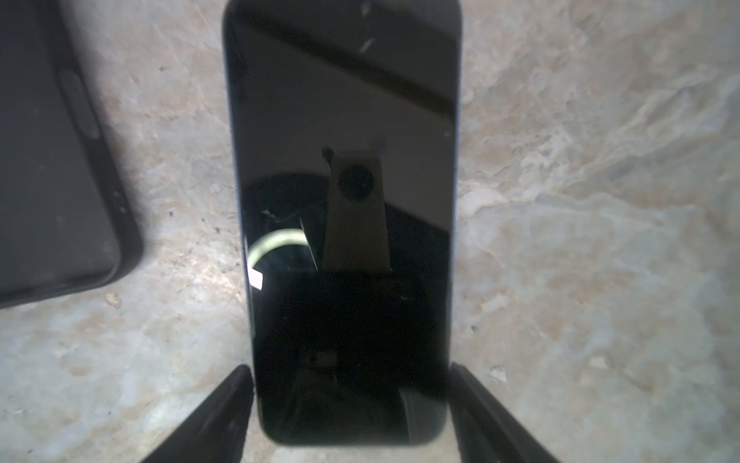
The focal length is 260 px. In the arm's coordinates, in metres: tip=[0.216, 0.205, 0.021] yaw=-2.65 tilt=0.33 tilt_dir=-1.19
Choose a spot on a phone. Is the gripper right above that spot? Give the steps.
Phone: at (343, 74)
Spot straight below the gripper: (347, 380)
Error right in the picture: about -0.001 m
Error up in the picture: about 0.097 m
Picture right, in the arm's axes = (cos(yaw), sin(yaw)) = (cos(-2.65), sin(-2.65)) = (-0.882, -0.472)
Picture up, in the arm's axes = (-sin(yaw), cos(yaw)) = (0.472, -0.882)
Move = error right * picture right + error up * picture up = -0.001 * (-0.882, -0.472) + 0.097 * (0.472, -0.882) = (0.047, -0.085) m
Target = tip + move = (0.216, 0.205) + (0.047, -0.085) = (0.263, 0.120) m
Length of the move = sqrt(0.047^2 + (-0.085)^2) = 0.097 m
Lined up (within 0.02 m)? 0.097 >= 0.02, so no
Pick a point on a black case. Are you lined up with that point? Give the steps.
Black case: at (70, 240)
Spot straight below the gripper: (347, 380)
Error right in the picture: about -0.098 m
Error up in the picture: about 0.049 m
Picture right, in the arm's axes = (cos(yaw), sin(yaw)) = (cos(-2.65), sin(-2.65)) = (-0.882, -0.472)
Picture up, in the arm's axes = (-sin(yaw), cos(yaw)) = (0.472, -0.882)
Move = error right * picture right + error up * picture up = -0.098 * (-0.882, -0.472) + 0.049 * (0.472, -0.882) = (0.110, 0.003) m
Target = tip + move = (0.216, 0.205) + (0.110, 0.003) = (0.326, 0.208) m
Length of the move = sqrt(0.110^2 + 0.003^2) = 0.110 m
Lined up (within 0.02 m)? 0.110 >= 0.02, so no
